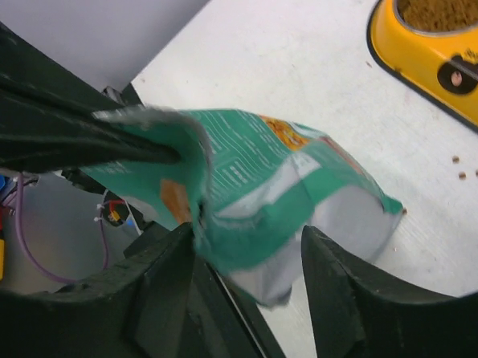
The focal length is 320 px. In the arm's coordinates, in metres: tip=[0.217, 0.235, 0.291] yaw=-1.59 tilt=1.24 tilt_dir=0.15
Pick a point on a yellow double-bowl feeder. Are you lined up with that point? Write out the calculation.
Yellow double-bowl feeder: pixel (461, 68)
Going straight down, the gripper lands at: (352, 275)
Offset right in the picture ≈ 0.156 m
Offset up in the picture ≈ 0.229 m
Picture right, in the arm's axes = (cos(yaw), sin(yaw)) = (cos(-1.59), sin(-1.59)) = (-0.019, -1.000)
Picture up, in the arm's axes = (-sin(yaw), cos(yaw)) = (1.000, -0.019)
Move = offset right * picture right + offset up * picture up = 0.156 * (-0.019, -1.000) + 0.229 * (1.000, -0.019) = (0.226, -0.160) m
Goal = tip + move = (0.217, 0.235) + (0.226, -0.160) = (0.443, 0.075) m
Length of the move = sqrt(0.226^2 + (-0.160)^2) = 0.277 m
Lined up (within 0.02 m)? 0.277 >= 0.02, so no
